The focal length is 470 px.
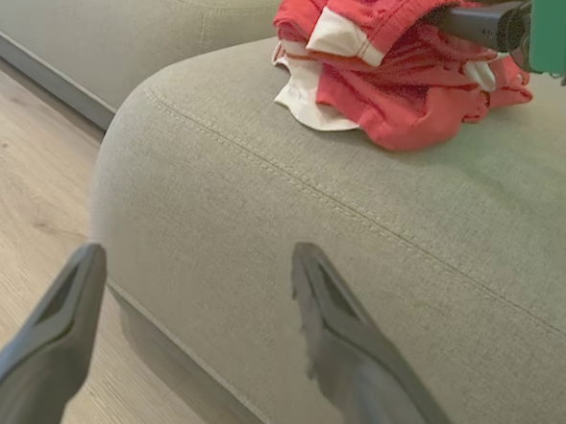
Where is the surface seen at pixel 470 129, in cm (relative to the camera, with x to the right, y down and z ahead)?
(15.5, -7.0, 42.0)

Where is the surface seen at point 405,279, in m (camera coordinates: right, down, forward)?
(0.078, 0.044, 0.325)

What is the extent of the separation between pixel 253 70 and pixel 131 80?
383 millimetres

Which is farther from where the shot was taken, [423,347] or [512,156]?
[512,156]

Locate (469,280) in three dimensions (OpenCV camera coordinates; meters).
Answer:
(0.117, 0.044, 0.320)

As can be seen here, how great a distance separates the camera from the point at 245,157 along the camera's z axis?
1.222 feet

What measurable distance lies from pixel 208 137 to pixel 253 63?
11.3 centimetres

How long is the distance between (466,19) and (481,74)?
0.067 m

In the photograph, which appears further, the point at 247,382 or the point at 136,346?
the point at 136,346

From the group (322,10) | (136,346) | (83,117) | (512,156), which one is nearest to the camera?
(322,10)

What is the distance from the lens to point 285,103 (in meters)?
0.398

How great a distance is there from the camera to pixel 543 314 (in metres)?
0.311

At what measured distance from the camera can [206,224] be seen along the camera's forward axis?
389mm

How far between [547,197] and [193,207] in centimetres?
26.9

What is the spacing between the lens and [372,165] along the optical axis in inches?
14.28

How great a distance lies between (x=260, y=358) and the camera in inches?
15.86

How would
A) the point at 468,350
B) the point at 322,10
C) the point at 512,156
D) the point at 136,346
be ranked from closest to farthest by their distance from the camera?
1. the point at 468,350
2. the point at 322,10
3. the point at 512,156
4. the point at 136,346

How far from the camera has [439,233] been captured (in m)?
0.334

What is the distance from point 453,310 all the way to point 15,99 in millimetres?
991

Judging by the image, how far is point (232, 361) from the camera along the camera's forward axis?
1.401 feet

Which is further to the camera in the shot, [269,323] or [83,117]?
[83,117]

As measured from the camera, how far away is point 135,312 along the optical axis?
0.501 m

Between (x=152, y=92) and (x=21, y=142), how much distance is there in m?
0.565
